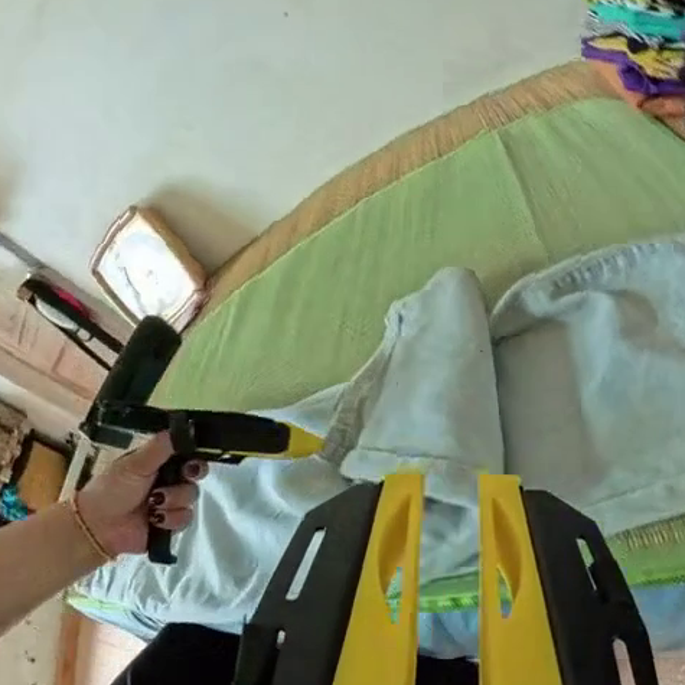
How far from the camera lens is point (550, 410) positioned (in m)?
0.229

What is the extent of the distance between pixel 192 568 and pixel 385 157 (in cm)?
77.9

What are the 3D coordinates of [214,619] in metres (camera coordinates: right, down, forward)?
(-0.135, 0.242, 0.316)

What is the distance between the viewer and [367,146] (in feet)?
2.933

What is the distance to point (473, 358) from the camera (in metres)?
0.261

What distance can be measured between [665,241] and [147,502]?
423mm

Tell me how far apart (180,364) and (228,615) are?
67.7 cm

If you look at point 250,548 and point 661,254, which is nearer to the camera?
point 661,254

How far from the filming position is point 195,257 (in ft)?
3.770

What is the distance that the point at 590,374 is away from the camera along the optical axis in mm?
227

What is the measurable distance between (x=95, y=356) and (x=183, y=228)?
0.634 meters

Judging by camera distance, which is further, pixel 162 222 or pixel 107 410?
pixel 162 222

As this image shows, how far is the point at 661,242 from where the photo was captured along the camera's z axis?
0.814ft

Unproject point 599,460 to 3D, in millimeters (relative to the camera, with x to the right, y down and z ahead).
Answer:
(142, 59, 189)

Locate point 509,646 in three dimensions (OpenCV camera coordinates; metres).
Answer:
(0.028, 0.052, 0.052)

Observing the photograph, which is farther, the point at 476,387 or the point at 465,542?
the point at 476,387

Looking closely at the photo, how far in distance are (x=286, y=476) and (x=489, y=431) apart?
0.648 ft

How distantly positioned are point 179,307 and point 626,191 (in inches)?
43.18

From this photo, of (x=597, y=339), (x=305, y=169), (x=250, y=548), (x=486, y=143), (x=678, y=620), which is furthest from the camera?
(x=305, y=169)

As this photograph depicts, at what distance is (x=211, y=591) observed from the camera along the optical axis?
0.333 m

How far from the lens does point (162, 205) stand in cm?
105.2

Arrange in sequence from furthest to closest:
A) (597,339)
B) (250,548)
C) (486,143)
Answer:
(486,143) → (250,548) → (597,339)

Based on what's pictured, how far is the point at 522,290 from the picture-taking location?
11.88 inches
